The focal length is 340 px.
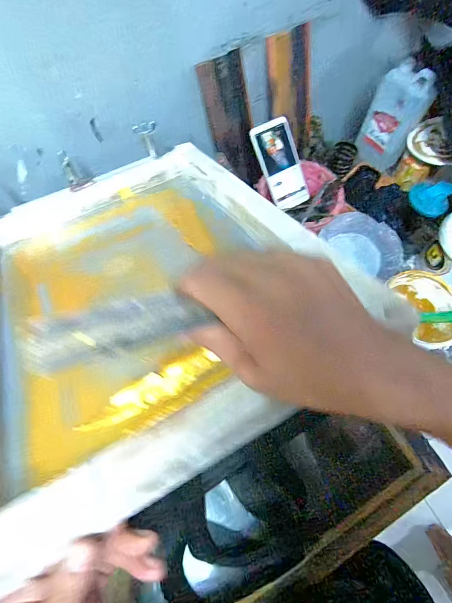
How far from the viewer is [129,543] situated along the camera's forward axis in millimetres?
226

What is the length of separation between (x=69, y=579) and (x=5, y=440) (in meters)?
0.12

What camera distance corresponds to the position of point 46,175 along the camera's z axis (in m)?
0.60

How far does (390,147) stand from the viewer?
28.94 inches

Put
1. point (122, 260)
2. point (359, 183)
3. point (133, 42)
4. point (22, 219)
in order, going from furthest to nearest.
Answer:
point (359, 183)
point (133, 42)
point (22, 219)
point (122, 260)

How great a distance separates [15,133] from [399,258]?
0.70m

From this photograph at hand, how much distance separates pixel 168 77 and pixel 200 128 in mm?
106

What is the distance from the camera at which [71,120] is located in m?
0.55

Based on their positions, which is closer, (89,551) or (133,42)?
(89,551)

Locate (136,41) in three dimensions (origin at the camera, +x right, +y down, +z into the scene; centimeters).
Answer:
(-14.8, -43.3, 55.1)

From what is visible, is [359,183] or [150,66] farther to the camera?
[359,183]

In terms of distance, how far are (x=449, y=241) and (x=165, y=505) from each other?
2.001ft

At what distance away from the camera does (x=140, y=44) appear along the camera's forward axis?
55.7 cm

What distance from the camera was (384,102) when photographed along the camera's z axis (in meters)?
0.70

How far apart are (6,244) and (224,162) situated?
0.37m

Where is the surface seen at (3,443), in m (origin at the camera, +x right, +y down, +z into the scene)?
(-0.180, 0.115, 0.281)

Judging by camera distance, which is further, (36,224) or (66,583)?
(36,224)

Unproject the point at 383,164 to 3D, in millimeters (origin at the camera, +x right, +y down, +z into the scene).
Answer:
(358, -313, 761)

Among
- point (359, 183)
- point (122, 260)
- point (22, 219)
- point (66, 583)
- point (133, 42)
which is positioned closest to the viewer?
point (66, 583)

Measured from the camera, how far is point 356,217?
670 millimetres

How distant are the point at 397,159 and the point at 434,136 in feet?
0.25

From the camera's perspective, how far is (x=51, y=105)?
1.736ft

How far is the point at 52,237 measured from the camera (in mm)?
489
